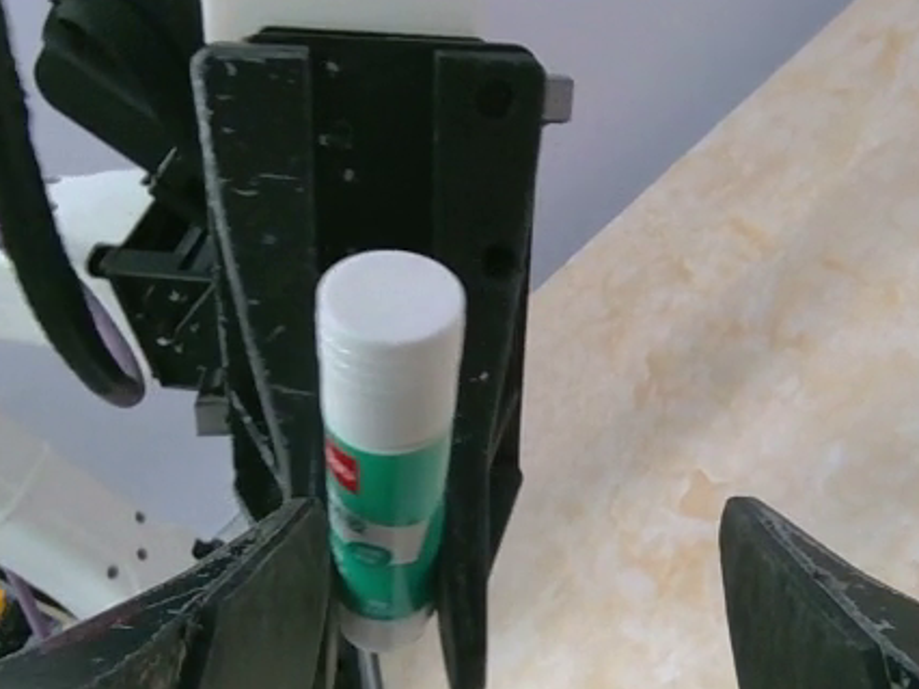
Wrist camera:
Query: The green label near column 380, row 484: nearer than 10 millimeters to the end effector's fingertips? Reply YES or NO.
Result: NO
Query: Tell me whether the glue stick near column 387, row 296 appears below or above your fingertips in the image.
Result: above
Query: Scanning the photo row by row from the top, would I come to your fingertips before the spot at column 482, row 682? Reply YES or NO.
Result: YES
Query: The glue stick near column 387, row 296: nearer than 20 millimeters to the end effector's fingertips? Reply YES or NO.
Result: NO
